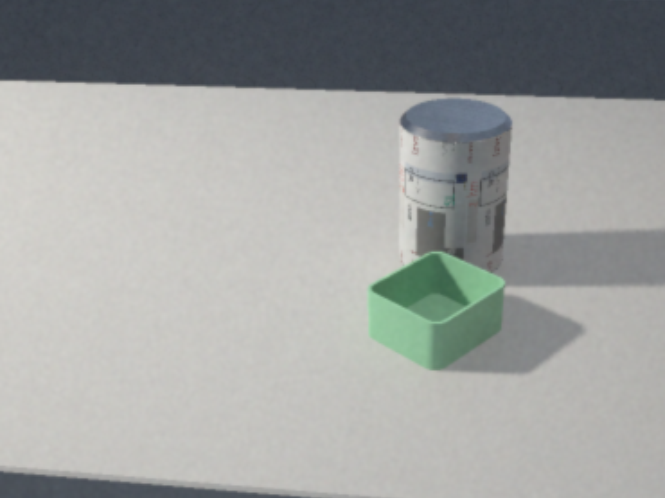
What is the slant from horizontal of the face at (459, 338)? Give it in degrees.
90°

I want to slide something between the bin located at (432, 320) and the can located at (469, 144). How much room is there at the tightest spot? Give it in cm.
1.2 cm

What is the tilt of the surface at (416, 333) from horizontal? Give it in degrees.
90°

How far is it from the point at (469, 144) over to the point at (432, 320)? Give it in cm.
11.4 cm

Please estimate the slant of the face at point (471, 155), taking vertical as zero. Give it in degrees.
0°

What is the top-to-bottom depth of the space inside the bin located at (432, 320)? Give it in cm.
3.2 cm

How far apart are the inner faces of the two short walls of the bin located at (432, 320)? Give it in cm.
6.5 cm

